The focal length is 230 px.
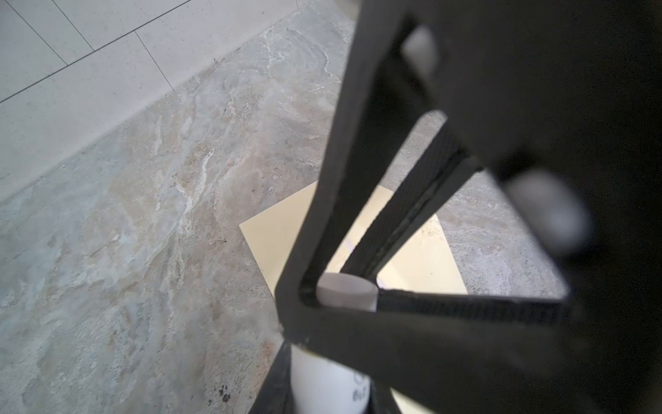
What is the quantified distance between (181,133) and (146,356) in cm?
26.8

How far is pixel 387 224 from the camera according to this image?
0.077m

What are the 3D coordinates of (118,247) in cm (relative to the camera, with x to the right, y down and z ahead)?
(-22.7, 2.9, 26.2)

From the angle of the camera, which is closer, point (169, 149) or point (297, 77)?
point (169, 149)

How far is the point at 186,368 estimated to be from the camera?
0.661 ft

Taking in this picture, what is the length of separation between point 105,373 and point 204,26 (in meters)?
0.480

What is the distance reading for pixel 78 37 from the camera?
0.307 m

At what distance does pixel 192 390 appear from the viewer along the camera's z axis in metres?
0.194

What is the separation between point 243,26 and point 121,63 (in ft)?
0.720

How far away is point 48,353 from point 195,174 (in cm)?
21.4

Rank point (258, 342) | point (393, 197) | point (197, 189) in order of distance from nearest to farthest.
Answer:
point (393, 197) < point (258, 342) < point (197, 189)

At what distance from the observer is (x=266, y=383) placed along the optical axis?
69 mm

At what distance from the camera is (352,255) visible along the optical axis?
0.085 meters

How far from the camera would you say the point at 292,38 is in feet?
1.373

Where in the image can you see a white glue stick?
(330, 379)

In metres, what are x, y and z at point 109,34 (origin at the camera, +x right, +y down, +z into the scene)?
(-0.295, -0.244, 0.325)

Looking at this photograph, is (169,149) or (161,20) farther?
(161,20)

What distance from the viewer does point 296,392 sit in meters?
0.067
